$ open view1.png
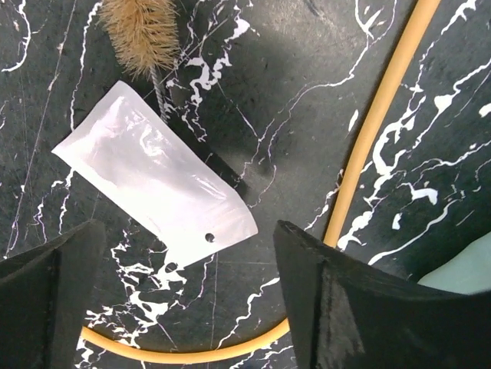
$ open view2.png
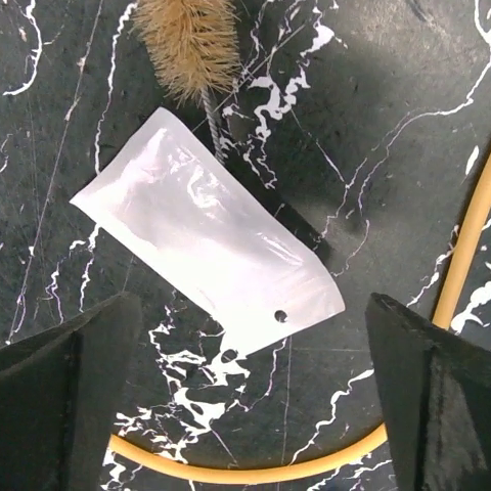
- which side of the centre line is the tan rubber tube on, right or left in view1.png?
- Right.
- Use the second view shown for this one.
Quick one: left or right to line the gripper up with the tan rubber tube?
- Right.
